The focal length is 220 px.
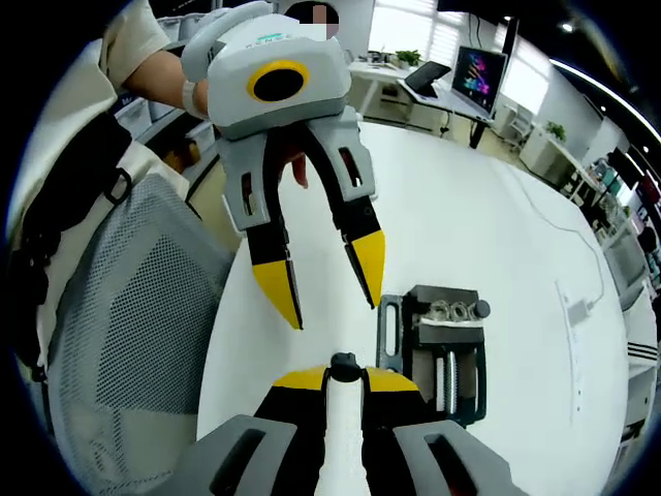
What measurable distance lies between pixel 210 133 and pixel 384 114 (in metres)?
2.175

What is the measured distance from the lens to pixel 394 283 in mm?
256

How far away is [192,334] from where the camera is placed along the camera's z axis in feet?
0.687

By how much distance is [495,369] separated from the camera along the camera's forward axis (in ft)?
0.658

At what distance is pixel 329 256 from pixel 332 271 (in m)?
0.021

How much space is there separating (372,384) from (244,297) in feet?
0.629

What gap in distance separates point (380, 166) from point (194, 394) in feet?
1.554

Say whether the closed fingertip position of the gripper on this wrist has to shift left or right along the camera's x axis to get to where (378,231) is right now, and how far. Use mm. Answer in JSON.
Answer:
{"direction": "right", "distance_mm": 18}

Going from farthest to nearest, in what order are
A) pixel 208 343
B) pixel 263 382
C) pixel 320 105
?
pixel 208 343 → pixel 263 382 → pixel 320 105

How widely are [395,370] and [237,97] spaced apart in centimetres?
24.7

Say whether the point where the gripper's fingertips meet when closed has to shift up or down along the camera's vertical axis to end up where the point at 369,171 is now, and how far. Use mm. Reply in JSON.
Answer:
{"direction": "up", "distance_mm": 116}

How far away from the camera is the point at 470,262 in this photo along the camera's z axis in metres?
0.282

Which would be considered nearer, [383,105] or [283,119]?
[283,119]

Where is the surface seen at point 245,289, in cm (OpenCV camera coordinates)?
(-11.0, 3.1, 23.7)

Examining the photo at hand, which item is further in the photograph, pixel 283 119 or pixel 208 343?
pixel 208 343

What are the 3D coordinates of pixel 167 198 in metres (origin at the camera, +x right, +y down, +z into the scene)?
(-0.185, -0.068, 0.174)

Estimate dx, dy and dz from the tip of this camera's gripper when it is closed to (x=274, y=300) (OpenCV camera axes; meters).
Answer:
(-0.044, -0.039, 0.001)

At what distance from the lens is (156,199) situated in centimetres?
16.2

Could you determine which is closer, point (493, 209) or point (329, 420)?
point (329, 420)

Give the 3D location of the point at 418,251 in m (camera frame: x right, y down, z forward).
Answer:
(0.106, -0.015, 0.284)

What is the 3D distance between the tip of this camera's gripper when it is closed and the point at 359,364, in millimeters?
90

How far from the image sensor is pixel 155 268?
174 mm

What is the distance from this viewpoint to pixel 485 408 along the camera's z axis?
16.8cm

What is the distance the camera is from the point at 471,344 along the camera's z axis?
7.04 inches

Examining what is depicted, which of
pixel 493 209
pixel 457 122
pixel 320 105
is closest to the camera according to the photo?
pixel 320 105

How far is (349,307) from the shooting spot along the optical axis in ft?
0.774

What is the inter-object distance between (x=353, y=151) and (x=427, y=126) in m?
3.010
